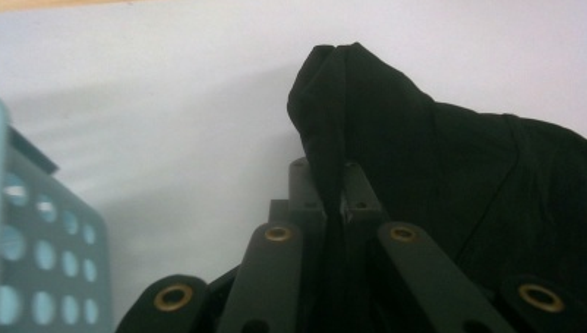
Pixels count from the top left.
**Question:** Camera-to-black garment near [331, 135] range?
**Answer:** 4.5 inches.

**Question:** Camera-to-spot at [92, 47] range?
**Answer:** 7.8 inches.

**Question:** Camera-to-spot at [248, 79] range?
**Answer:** 7.9 inches.

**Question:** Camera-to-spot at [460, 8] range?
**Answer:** 10.2 inches.

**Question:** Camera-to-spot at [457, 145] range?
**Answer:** 7.5 inches.

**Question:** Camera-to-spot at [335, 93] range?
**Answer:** 5.1 inches.

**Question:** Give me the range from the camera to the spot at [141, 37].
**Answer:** 8.1 inches.

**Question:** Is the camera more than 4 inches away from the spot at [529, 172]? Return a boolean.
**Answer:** True

